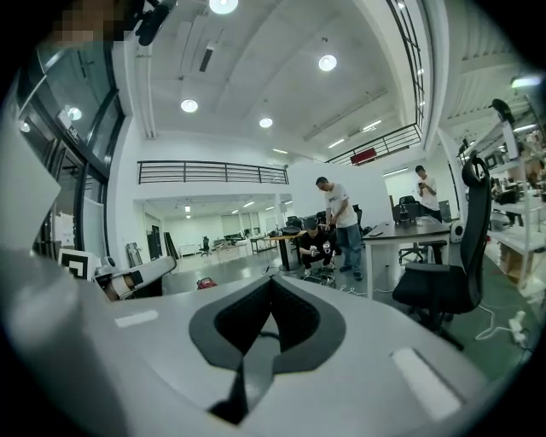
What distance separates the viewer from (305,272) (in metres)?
2.178

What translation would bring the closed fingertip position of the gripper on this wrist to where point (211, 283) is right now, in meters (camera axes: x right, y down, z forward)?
(-0.792, 0.826, 1.316)

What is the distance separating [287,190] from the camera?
20.059ft

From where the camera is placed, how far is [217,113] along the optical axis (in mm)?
4392

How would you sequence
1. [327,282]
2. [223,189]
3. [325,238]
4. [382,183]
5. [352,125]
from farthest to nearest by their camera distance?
[352,125] → [223,189] → [382,183] → [325,238] → [327,282]

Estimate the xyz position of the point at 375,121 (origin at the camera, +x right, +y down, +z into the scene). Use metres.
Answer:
(5.567, -5.093, 5.092)

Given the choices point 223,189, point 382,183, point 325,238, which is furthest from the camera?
point 223,189

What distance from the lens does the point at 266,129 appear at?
5890 millimetres

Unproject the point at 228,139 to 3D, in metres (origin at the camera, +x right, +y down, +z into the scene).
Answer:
(-2.005, -3.239, 4.984)

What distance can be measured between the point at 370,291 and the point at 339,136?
345.39 inches

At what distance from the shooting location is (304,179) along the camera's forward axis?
17.100ft

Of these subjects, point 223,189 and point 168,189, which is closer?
point 168,189

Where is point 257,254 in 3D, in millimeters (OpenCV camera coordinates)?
(-644, 1516, 4681)

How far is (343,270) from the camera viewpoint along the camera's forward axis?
2.003m

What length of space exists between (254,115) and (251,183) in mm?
3168

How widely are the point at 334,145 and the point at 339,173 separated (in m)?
5.346

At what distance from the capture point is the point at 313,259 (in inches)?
92.38

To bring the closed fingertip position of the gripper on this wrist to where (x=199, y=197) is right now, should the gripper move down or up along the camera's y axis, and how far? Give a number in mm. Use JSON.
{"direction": "up", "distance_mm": 636}

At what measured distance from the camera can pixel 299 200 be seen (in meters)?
5.465

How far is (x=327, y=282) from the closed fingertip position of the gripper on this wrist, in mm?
1891

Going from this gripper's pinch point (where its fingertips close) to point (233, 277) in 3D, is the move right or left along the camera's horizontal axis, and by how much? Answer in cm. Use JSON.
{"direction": "left", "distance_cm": 93.7}

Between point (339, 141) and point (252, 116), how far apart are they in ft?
18.128

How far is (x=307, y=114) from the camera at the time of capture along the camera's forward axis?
16.997 feet

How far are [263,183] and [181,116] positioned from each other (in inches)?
172.10

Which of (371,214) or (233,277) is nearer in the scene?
(233,277)

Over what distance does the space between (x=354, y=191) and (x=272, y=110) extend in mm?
4750

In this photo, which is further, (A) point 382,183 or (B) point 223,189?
(B) point 223,189
